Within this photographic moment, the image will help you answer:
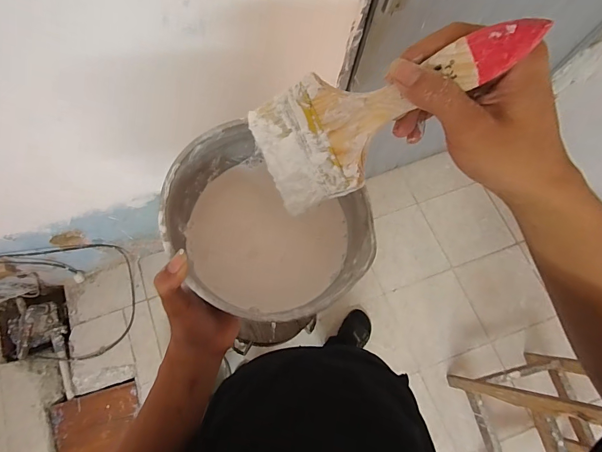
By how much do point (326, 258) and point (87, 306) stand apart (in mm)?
1354

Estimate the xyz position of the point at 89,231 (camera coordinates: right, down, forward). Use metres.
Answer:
(-0.692, 0.019, 1.094)

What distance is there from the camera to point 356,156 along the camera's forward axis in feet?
0.894

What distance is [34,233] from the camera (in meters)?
0.966

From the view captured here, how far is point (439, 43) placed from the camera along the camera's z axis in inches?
8.70

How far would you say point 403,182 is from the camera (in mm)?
1620

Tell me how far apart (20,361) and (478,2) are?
5.844 feet

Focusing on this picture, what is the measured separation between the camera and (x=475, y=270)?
4.855ft

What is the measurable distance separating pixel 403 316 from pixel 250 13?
121.5 cm

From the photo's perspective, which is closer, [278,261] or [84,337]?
[278,261]

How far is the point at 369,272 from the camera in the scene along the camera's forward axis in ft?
4.887

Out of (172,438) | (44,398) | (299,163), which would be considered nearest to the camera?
(299,163)

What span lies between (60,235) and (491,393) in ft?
4.667

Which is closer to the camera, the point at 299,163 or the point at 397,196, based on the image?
the point at 299,163

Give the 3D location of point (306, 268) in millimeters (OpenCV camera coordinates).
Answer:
(4, 43, 369)

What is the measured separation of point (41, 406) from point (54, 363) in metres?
0.148

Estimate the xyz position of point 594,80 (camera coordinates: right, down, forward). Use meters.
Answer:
(0.898, -0.451, 1.220)

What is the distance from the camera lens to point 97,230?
3.646 feet

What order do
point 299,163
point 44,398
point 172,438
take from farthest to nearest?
point 44,398, point 172,438, point 299,163

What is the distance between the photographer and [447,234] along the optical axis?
151.9 cm

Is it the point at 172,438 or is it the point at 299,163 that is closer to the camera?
the point at 299,163

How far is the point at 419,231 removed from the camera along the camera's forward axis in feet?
4.997

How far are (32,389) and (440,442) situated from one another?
1.504 metres
